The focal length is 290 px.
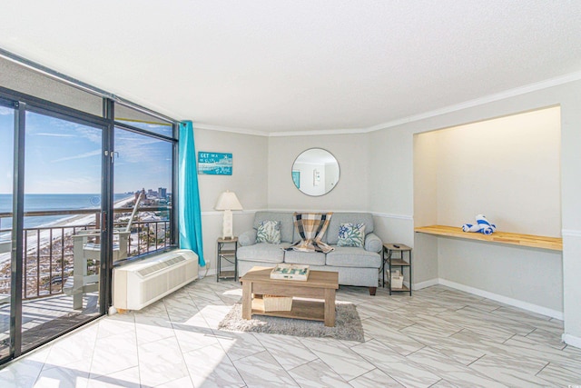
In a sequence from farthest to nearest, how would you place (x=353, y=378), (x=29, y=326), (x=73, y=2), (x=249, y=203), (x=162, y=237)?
(x=249, y=203), (x=162, y=237), (x=29, y=326), (x=353, y=378), (x=73, y=2)

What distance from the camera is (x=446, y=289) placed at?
13.1ft

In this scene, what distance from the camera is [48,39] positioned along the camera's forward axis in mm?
2047

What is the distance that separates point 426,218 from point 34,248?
4.54 metres

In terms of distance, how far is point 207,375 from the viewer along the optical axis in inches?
81.1

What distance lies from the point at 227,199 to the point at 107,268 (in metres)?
1.75

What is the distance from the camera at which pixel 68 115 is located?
2658 millimetres

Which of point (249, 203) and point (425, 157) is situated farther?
point (249, 203)

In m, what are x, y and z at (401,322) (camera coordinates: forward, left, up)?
(2.94, -1.14, -1.32)

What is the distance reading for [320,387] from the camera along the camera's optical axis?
193 cm

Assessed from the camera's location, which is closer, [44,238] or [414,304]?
[44,238]

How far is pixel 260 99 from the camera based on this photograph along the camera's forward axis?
130 inches

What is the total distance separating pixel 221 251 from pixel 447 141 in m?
3.70

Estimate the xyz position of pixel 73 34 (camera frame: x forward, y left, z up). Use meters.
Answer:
(1.97, 1.49, 1.10)

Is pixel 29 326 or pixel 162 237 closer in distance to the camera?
pixel 29 326

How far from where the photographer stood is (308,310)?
3.05 metres

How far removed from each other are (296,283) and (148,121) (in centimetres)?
283

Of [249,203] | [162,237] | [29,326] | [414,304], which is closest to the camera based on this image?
[29,326]

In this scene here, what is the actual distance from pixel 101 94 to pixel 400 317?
3930 mm

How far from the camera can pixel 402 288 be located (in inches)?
149

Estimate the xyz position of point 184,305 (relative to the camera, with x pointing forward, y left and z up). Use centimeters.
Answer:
(334, 124, -130)

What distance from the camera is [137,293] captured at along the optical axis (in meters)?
3.03

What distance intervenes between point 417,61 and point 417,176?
203 cm
